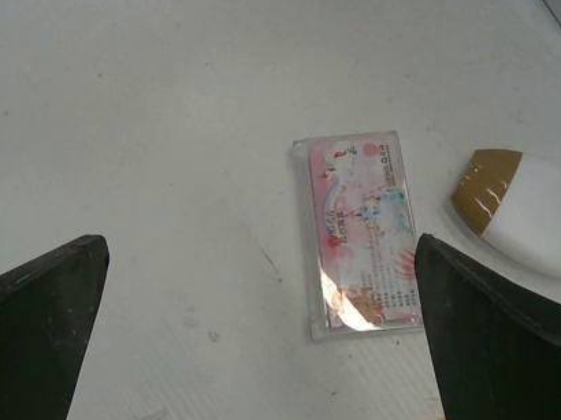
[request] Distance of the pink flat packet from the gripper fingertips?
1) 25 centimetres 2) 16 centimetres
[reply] 2) 16 centimetres
